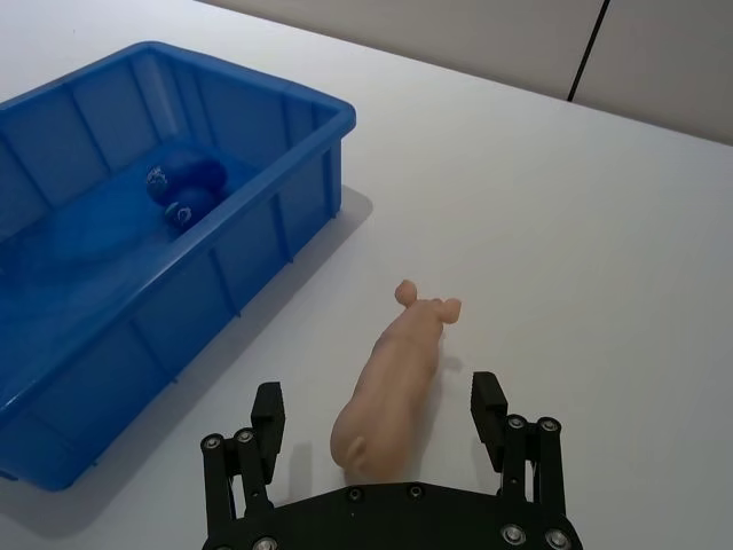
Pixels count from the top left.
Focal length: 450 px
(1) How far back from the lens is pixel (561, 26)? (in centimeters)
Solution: about 38 cm
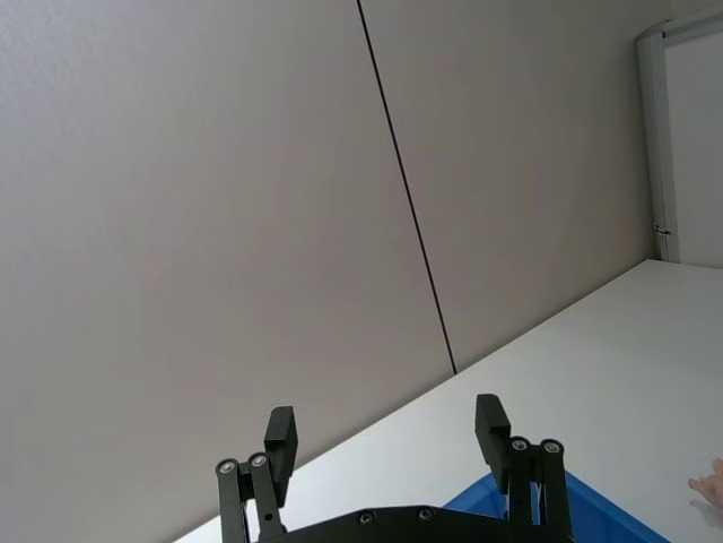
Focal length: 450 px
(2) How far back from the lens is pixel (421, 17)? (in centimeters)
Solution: about 51 cm
